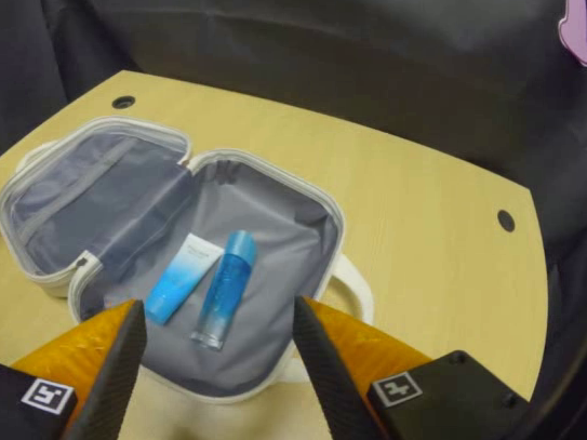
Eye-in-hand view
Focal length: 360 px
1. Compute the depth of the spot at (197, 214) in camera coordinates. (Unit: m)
0.391 m.
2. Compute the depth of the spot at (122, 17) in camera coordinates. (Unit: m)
0.554 m.
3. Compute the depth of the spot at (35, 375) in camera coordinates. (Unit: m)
0.075 m.
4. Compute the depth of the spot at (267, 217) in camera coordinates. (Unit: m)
0.401 m.
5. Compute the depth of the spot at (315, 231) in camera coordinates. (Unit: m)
0.386 m.
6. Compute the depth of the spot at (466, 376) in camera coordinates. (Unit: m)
0.086 m.
